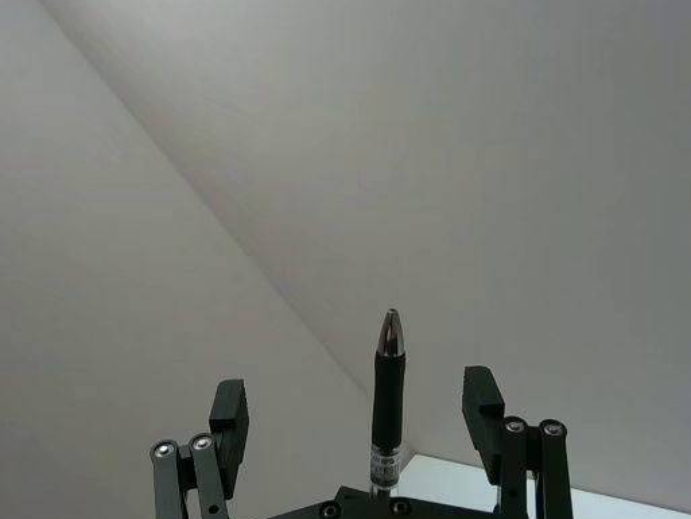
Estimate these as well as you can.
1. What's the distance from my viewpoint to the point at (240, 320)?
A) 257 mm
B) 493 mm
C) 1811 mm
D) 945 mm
D
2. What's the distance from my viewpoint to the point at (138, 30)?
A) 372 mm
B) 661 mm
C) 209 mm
B
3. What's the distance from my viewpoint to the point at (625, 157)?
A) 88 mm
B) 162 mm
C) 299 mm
C
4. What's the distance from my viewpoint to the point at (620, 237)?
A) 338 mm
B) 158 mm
A
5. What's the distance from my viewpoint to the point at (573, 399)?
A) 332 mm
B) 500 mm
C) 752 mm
B
